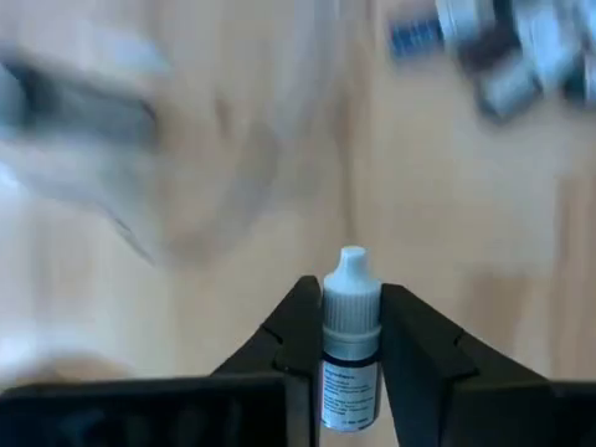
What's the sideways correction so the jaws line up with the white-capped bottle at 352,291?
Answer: 0.3cm left
